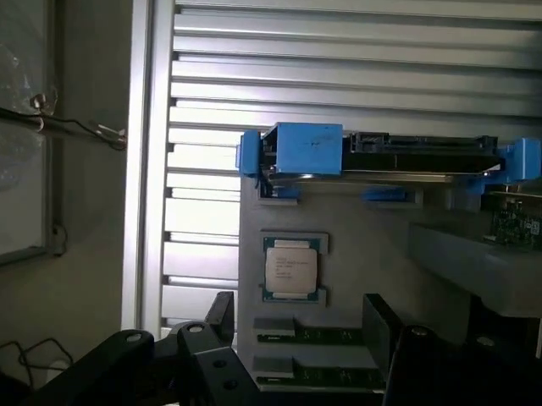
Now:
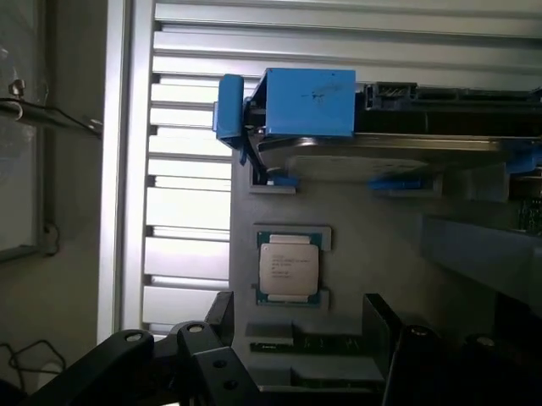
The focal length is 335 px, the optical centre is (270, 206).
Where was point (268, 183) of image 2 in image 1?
[273, 195]
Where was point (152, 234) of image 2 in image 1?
[169, 239]
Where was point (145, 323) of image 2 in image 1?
[163, 318]
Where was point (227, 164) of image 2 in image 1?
[236, 177]
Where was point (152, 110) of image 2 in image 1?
[170, 130]
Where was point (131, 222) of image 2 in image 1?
[151, 229]
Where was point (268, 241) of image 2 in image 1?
[272, 246]
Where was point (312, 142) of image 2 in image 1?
[310, 176]
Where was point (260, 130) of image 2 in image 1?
[271, 167]
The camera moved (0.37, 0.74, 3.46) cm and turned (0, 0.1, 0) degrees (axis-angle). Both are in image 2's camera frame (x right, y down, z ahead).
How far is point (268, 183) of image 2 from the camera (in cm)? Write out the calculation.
In image 1: (273, 195)
Lens distortion: small
Corrected for the turn = (273, 195) rotated by (0, -0.1, 0) degrees = (272, 195)
Disparity in y = 195 - 183 = 12 px
Pixels from centre = 195 - 206 = -11 px
Depth = (focal length * move down - pixels from centre * move ahead) / disparity = (335 * 0.74 - (-11) * 3.46) / 12 = (247.9 - (-38.06)) / 12 = 285.96 / 12 = 23.8 cm
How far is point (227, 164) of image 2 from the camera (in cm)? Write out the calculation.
In image 1: (236, 177)
Lens distortion: small
Corrected for the turn = (236, 177) rotated by (0, -0.1, 0) degrees = (235, 177)
Disparity in y = 177 - 164 = 13 px
Pixels from centre = 177 - 206 = -29 px
Depth = (focal length * move down - pixels from centre * move ahead) / disparity = (335 * 0.74 - (-29) * 3.46) / 13 = (247.9 - (-100.34)) / 13 = 348.24 / 13 = 26.8 cm
